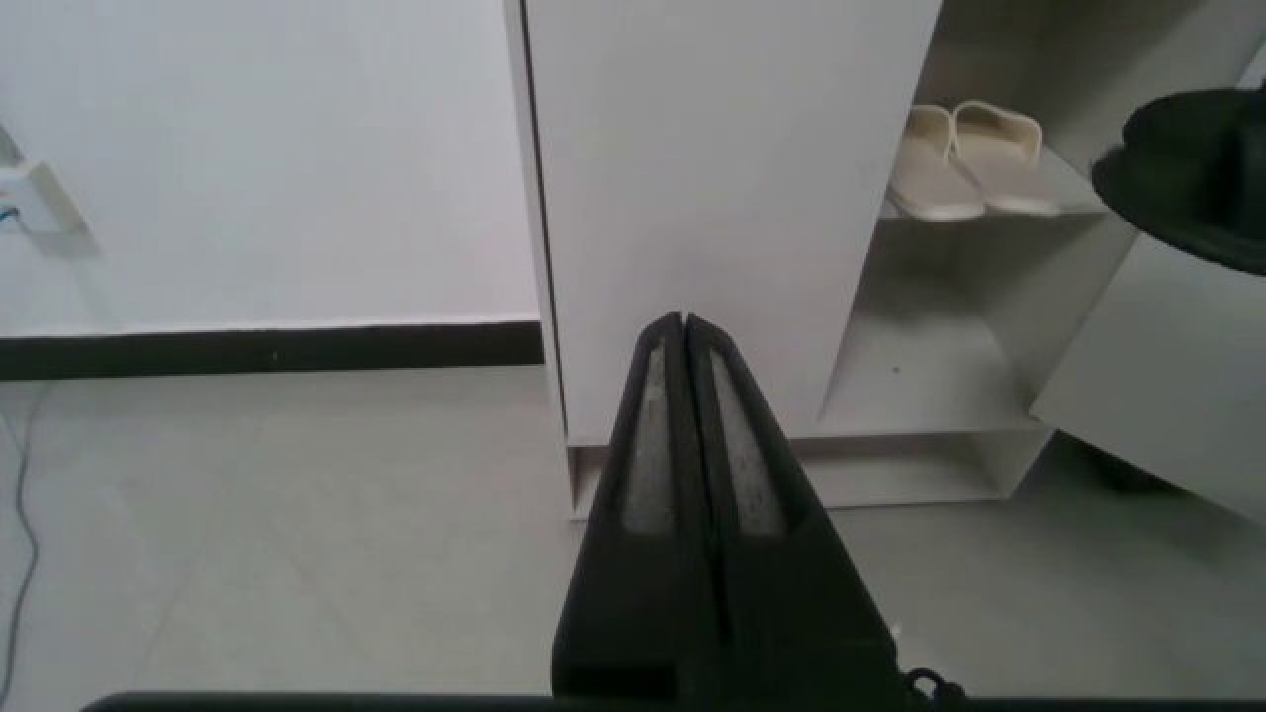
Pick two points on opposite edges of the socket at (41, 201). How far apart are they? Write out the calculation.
Actual size ≈ 7.6 cm
Opposite edges: (41, 163), (41, 232)
Apparent size = 232 - 163 = 69 px
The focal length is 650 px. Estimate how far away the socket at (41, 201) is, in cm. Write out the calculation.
Depth = focal length * actual size / apparent size = 650 * 7.6 / 69 = 71.6 cm
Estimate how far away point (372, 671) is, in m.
0.616
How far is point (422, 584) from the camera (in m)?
0.676
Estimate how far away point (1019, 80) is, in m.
0.669
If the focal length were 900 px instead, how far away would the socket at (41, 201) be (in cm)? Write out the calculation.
Depth = focal length * actual size / apparent size = 900 * 7.6 / 69 = 99.1 cm
